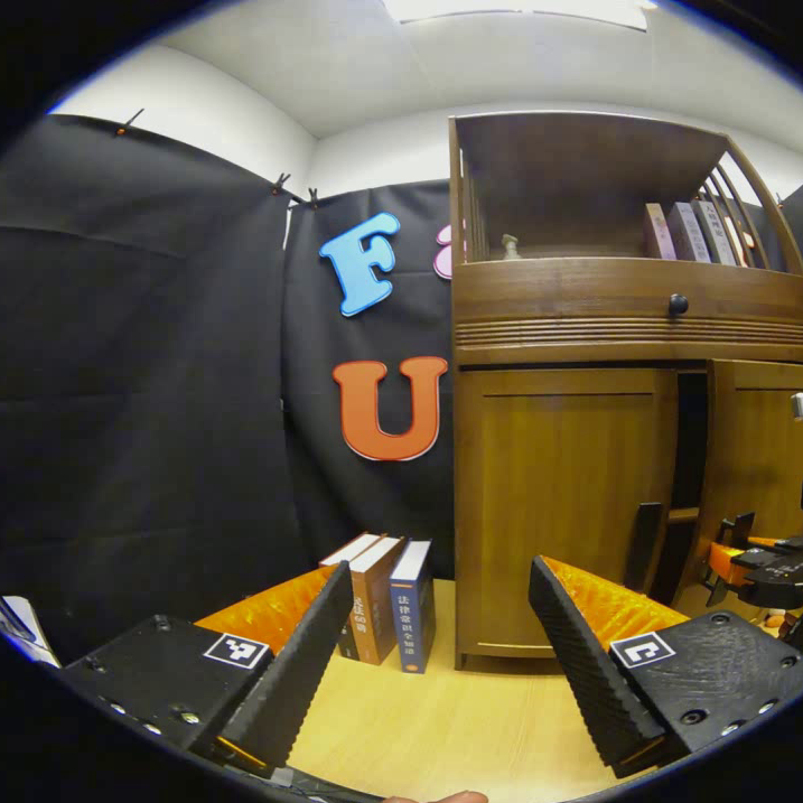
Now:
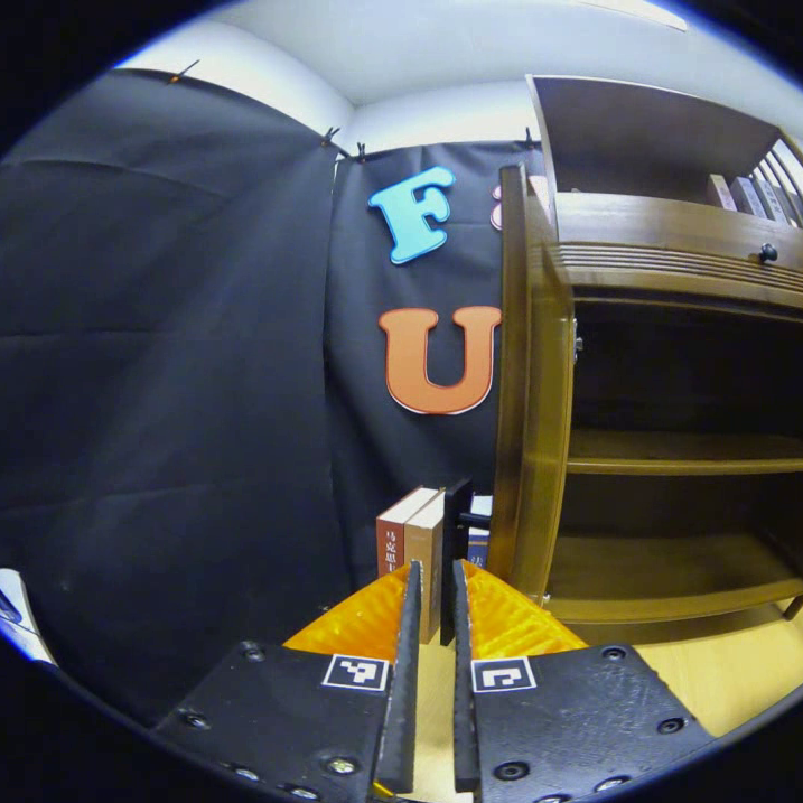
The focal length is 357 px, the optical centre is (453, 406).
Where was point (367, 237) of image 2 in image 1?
[319, 289]
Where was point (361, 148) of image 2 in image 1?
[313, 193]
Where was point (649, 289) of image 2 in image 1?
[540, 362]
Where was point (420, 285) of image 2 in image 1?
[369, 336]
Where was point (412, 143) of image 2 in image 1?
[361, 187]
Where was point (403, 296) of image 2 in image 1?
[354, 348]
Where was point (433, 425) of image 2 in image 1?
[388, 470]
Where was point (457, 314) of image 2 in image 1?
[404, 365]
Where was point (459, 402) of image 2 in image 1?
[410, 449]
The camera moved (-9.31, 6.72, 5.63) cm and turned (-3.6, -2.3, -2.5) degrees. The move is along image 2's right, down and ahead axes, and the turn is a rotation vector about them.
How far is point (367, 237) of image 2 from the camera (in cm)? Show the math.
Match in image 1: (319, 289)
Lens distortion: too large to triangulate
Depth ≈ 84.6 cm
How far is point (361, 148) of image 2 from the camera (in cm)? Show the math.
Match in image 1: (313, 193)
Lens distortion: too large to triangulate
Depth ≈ 87.4 cm
